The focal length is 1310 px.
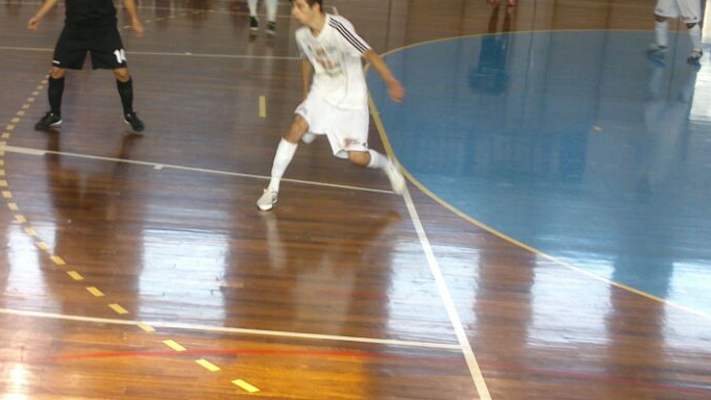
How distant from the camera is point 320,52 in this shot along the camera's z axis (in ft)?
30.3

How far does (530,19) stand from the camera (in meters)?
20.1

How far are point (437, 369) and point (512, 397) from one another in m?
0.44

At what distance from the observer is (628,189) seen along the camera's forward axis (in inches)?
423

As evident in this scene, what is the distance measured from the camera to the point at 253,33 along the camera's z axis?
16741mm

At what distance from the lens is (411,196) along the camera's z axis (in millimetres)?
10007

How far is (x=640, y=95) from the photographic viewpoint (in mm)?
14688

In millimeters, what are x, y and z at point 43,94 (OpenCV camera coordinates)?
(-2972, -1005, 12215)

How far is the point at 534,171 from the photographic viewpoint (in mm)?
11026

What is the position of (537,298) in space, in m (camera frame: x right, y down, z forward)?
(1.08, 0.58, 8.01)

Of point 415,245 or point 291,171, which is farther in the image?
point 291,171

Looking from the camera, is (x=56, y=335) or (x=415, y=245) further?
(x=415, y=245)

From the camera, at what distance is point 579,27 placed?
19.6m

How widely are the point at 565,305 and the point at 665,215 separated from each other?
248 centimetres

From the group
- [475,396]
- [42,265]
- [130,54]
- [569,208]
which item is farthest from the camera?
[130,54]

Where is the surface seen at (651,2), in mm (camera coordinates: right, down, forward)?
(5249, -3543, 23864)

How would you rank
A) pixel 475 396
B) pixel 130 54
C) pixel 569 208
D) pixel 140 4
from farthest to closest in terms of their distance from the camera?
pixel 140 4 → pixel 130 54 → pixel 569 208 → pixel 475 396

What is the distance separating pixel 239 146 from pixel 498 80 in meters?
4.74

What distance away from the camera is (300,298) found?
7653 mm

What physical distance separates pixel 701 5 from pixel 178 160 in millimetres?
8976

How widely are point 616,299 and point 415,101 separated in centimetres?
552

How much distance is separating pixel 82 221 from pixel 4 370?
2.47 meters
